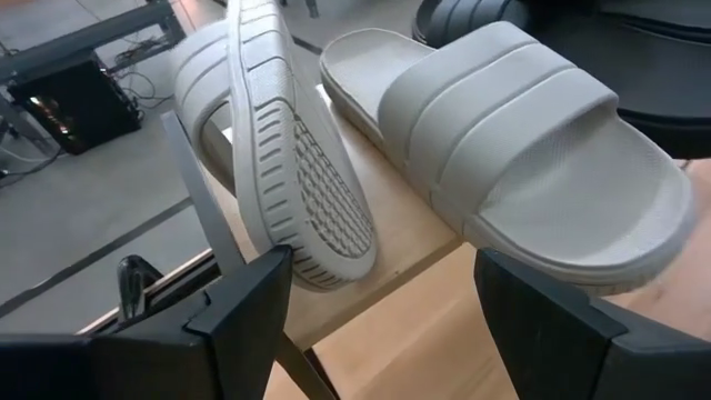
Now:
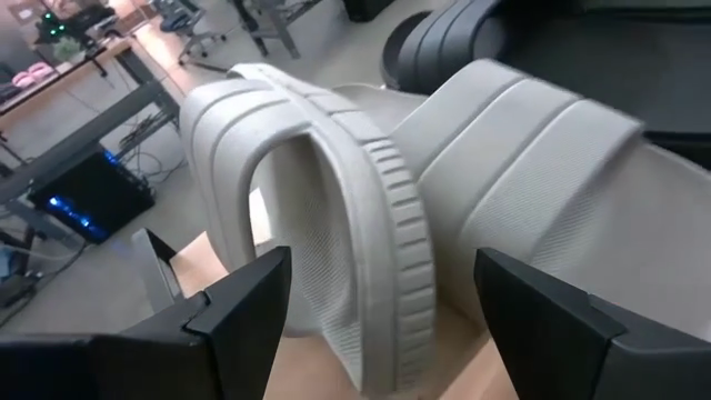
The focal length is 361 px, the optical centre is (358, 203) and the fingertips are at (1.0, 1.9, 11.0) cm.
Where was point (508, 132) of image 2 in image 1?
[511, 79]
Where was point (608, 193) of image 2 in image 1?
[575, 146]
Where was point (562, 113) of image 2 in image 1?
[556, 74]
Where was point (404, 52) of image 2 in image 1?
[440, 11]
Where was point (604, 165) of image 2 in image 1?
[575, 119]
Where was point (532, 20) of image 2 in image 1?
[552, 9]
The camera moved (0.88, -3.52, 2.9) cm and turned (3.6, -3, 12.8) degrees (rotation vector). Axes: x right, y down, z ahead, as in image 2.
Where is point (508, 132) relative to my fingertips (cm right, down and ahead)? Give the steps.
In image 1: (511, 79)
Lens distortion: small
Without the rotation = (511, 79) rotated by (-3.6, 3, -12.8) degrees = (501, 69)
Shift in y = 69 - 132 = -63 px
Pixels from centre = 69 - 203 = -134 px
Depth = (focal length * move down - pixels from centre * move ahead) / shift = (361 * (-3.52) - (-134) * 2.9) / (-63) = (-1270.72 - (-388.6)) / (-63) = -882.12 / (-63) = 14.0 cm
Right of the camera = (x - centre x) * depth / focal length = (508 - 358) * 14.0 / 361 = 5.8 cm
Down from the camera = (y - centre y) * depth / focal length = (132 - 203) * 14.0 / 361 = -2.8 cm
From the fingertips = (right, down, depth) - fingertips = (5.8, -2.8, 14.0) - (1.0, 1.9, 11.0) = (4.8, -4.7, 3.0) cm
If I closed now, would that point be between the fingertips? no
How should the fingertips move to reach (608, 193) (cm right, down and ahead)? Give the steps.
In image 1: (575, 146)
Lens distortion: small
Without the rotation = (575, 146) rotated by (-3.6, 3, -12.8) degrees = (582, 118)
Shift in y = 118 - 193 = -75 px
Pixels from centre = 118 - 203 = -85 px
Depth = (focal length * move down - pixels from centre * move ahead) / shift = (361 * (-3.52) - (-85) * 2.9) / (-75) = (-1270.72 - (-246.5)) / (-75) = -1024.22 / (-75) = 13.7 cm
Right of the camera = (x - centre x) * depth / focal length = (608 - 358) * 13.7 / 361 = 9.5 cm
Down from the camera = (y - centre y) * depth / focal length = (193 - 203) * 13.7 / 361 = -0.4 cm
From the fingertips = (right, down, depth) - fingertips = (9.5, -0.4, 13.7) - (1.0, 1.9, 11.0) = (8.5, -2.3, 2.7) cm
If I closed now, would that point be between the fingertips? no
